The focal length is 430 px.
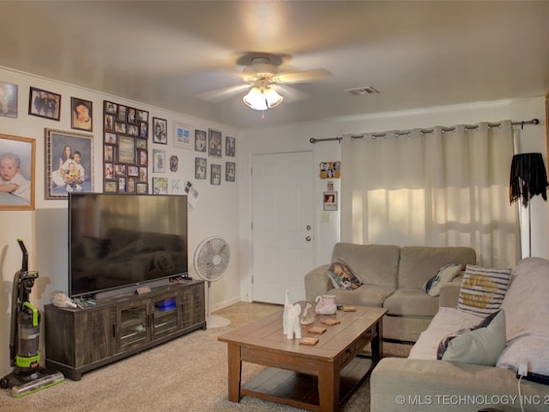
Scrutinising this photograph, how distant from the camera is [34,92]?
3.29 meters

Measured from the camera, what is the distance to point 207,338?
4080 millimetres

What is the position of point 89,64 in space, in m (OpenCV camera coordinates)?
(-1.33, -1.02, 3.04)

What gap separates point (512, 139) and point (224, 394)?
357 centimetres

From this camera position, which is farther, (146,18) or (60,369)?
(60,369)

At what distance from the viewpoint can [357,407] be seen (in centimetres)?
267

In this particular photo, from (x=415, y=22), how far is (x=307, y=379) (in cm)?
237

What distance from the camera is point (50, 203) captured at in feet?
11.1

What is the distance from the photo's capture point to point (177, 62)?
3023 millimetres

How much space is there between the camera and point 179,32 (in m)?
2.49

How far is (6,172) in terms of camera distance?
310 centimetres

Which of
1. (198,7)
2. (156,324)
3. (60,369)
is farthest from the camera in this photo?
(156,324)

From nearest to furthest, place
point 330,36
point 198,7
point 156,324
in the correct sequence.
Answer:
point 198,7
point 330,36
point 156,324

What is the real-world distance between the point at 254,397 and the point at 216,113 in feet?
10.0

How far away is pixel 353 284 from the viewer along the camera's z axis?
4284 mm

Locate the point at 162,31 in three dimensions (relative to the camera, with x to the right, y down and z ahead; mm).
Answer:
(-651, -1015, 2473)

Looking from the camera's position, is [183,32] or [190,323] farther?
[190,323]

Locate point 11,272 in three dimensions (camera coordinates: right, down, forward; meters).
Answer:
(-1.96, 0.50, 3.13)

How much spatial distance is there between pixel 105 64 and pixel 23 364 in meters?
2.20

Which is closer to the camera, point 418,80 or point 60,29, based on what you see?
point 60,29

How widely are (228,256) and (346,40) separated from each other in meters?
2.71

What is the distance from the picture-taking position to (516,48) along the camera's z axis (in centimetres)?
287

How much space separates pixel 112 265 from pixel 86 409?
1.17 metres
